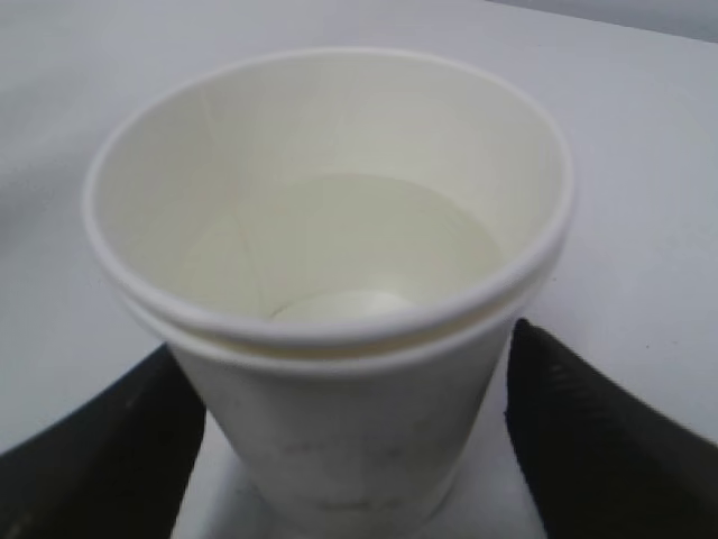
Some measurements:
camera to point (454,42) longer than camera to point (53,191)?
Yes

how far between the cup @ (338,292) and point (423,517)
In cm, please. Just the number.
6.2

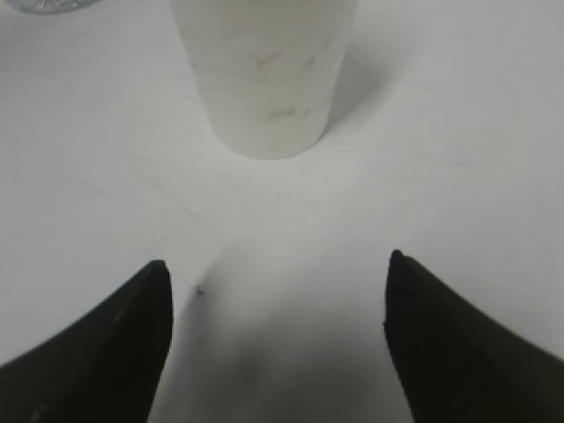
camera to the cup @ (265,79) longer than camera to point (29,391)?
Yes

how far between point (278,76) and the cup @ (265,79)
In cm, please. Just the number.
0.4

